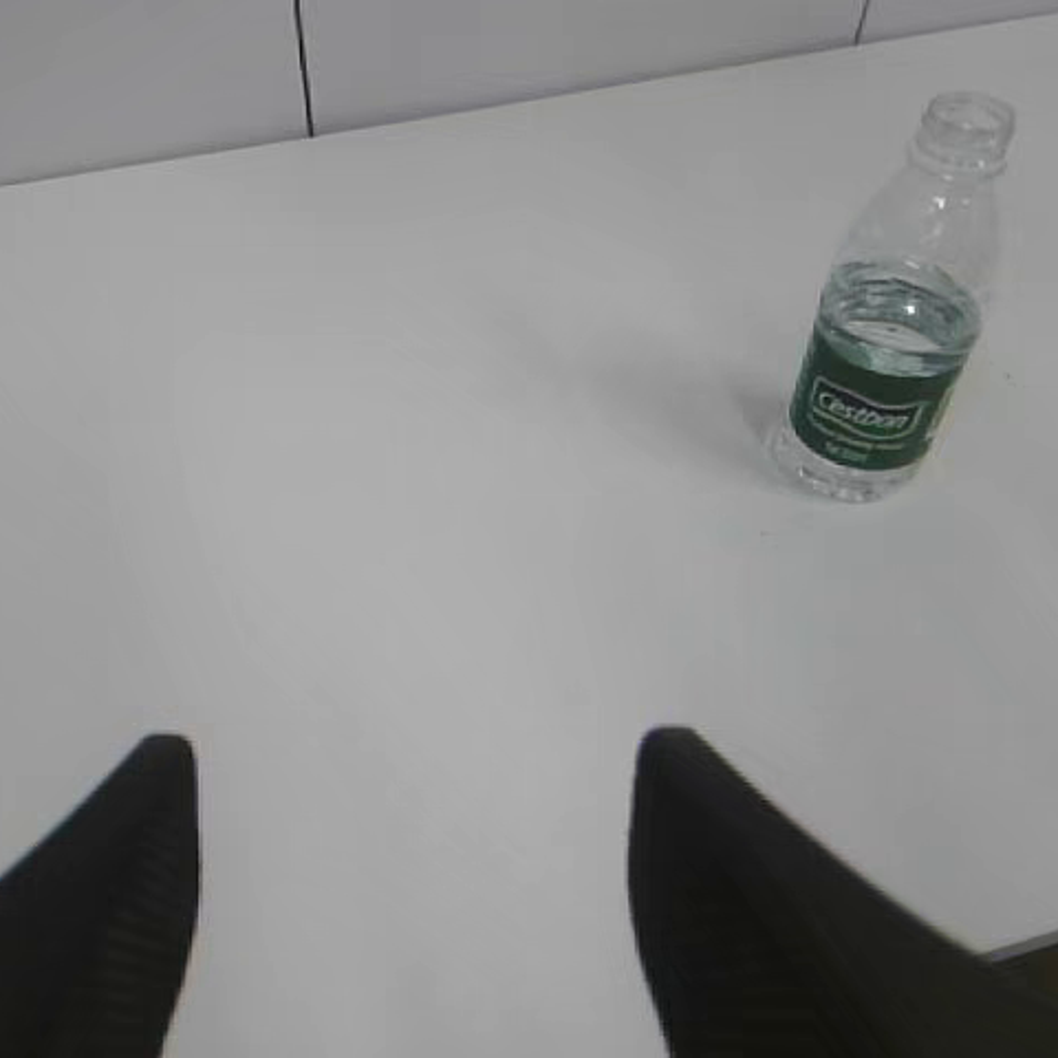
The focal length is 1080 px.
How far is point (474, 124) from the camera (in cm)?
71.9
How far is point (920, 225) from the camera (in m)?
0.402
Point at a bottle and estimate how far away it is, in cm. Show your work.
Position in the image: (898, 329)
Opposite edges: (825, 494), (990, 98)
Apparent size = √((990 - 825)² + (494 - 98)²) = 429 px
Real size ≈ 16.7 cm
Distance from the camera = focal length · real size / apparent size = 1080 · 16.7 / 429 = 42.0 cm
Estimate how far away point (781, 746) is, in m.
0.403
